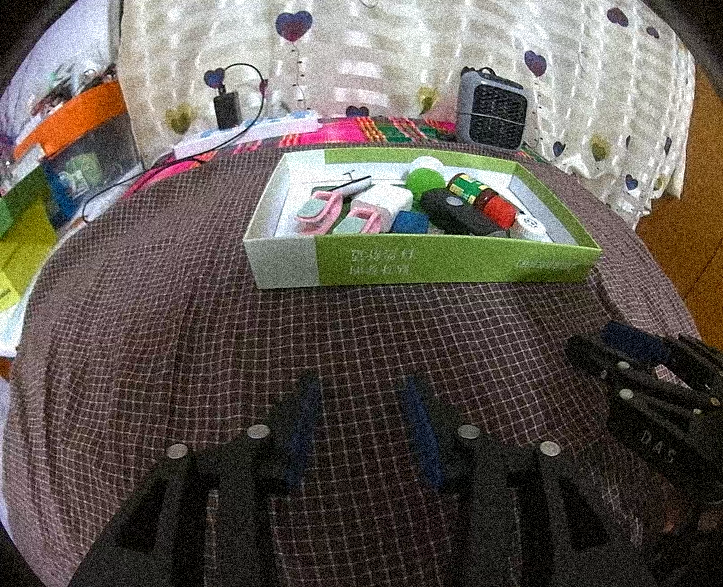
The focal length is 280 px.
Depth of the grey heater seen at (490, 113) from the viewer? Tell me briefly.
The camera is 296 millimetres from the grey heater seen at (490, 113).

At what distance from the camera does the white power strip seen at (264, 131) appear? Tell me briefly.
About 361 millimetres from the camera.

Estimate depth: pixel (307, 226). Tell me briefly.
That's 181 millimetres.

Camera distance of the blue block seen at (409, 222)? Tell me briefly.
Roughly 175 millimetres from the viewpoint.

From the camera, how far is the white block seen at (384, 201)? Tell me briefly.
183 millimetres or so.

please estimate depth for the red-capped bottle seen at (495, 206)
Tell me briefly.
Around 178 millimetres.

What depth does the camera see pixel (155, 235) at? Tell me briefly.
Maybe 202 millimetres.

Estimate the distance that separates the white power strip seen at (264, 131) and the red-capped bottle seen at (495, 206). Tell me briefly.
Straight line: 375 millimetres.

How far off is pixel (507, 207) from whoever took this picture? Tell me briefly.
It's 174 millimetres away.

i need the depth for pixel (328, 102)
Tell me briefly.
It's about 421 millimetres away.

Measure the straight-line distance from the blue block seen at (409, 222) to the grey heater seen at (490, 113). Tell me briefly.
Around 298 millimetres.

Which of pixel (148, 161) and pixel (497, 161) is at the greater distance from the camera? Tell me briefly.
Pixel (148, 161) is farther.

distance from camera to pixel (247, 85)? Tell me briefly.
The depth is 364 millimetres.

